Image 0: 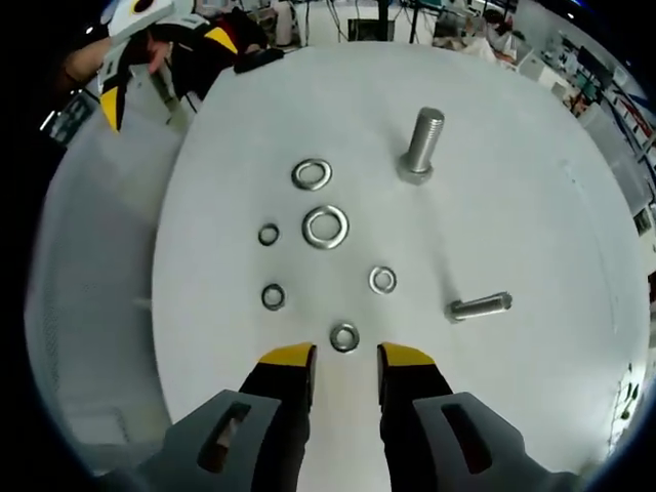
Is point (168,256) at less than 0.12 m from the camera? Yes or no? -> No.
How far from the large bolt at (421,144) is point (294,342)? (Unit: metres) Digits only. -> 0.167
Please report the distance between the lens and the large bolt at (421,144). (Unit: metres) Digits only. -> 0.138
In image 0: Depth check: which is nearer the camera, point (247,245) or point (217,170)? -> point (247,245)
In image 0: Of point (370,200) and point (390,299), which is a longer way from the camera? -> point (370,200)
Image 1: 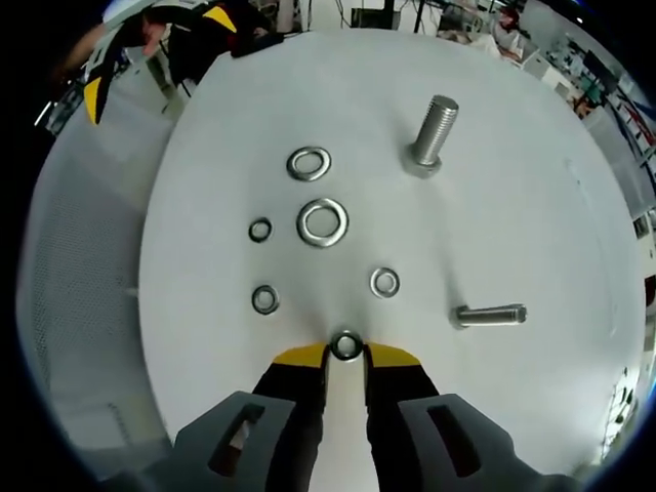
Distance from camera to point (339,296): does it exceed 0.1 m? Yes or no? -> Yes.
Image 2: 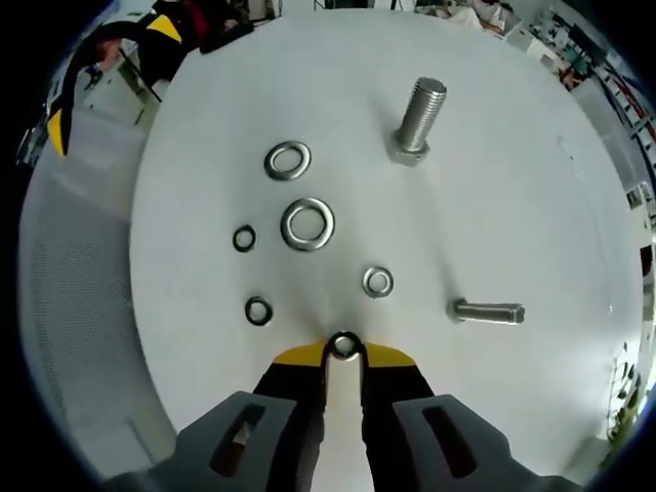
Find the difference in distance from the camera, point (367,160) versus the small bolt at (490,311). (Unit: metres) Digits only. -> 0.060
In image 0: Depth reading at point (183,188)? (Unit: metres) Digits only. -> 0.190
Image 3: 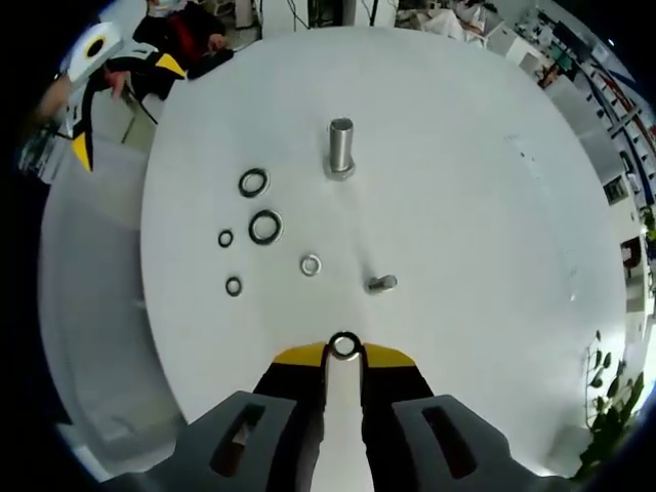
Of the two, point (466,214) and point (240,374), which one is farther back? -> point (466,214)
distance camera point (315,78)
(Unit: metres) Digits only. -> 0.255
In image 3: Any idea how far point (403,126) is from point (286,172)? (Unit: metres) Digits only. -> 0.157
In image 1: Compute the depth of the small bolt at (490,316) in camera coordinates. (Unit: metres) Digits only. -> 0.089
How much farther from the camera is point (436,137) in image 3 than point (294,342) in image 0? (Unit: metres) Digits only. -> 0.097
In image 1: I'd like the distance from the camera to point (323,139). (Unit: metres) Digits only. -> 0.170
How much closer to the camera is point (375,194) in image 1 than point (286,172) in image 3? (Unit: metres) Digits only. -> 0.063
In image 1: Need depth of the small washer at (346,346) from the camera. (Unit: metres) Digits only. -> 0.121
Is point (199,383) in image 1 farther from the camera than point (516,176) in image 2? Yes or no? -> No.
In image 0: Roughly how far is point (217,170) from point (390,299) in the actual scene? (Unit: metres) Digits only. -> 0.205
